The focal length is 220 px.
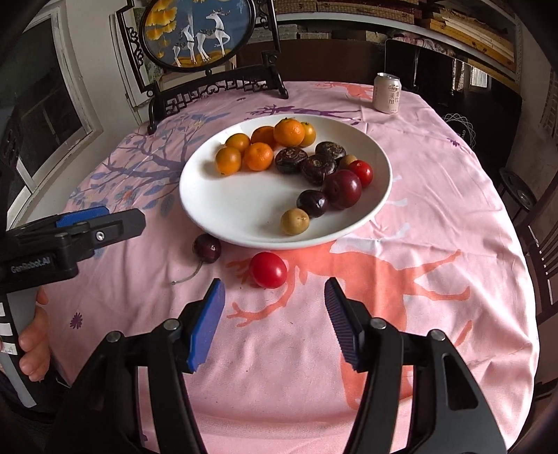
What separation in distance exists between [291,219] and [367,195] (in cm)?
8.9

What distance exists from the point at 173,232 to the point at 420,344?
0.821ft

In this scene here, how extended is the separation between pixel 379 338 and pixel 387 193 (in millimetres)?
159

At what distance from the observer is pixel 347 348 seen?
0.245 feet

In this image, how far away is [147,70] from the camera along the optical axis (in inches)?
40.69

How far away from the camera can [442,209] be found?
0.663 feet

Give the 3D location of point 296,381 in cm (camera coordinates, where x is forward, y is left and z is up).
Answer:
(12.9, -1.5, -11.3)

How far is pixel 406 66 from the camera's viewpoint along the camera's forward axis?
6.734ft

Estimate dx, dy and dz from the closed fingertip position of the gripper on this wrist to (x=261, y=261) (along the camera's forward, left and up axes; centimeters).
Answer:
(4.2, 1.3, 1.0)

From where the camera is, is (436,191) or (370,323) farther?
(436,191)

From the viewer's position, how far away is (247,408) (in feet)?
0.381

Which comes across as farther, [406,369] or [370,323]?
[406,369]

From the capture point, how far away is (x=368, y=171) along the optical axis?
0.211m

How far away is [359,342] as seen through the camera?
6.9cm

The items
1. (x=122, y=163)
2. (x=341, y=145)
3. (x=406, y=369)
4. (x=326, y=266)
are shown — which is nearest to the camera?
(x=406, y=369)

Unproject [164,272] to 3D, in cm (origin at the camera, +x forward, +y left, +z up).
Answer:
(20.0, 11.6, -4.6)

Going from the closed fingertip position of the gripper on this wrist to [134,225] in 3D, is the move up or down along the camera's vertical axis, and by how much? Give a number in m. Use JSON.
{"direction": "up", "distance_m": 0.038}

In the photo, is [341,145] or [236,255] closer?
[236,255]

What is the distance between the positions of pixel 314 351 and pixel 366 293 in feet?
0.212

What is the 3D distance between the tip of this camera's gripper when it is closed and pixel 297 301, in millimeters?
52

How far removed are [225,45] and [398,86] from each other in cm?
43.6

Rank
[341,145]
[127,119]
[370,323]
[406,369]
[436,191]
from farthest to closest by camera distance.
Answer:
1. [127,119]
2. [341,145]
3. [436,191]
4. [406,369]
5. [370,323]

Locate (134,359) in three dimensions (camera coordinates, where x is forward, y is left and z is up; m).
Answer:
(0.058, 0.055, -0.051)

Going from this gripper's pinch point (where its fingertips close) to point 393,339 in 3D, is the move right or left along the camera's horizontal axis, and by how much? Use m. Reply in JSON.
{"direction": "right", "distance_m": 0.043}

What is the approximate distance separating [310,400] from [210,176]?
272mm

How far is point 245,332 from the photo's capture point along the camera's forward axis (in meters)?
0.158

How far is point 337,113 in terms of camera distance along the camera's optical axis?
38.1 centimetres
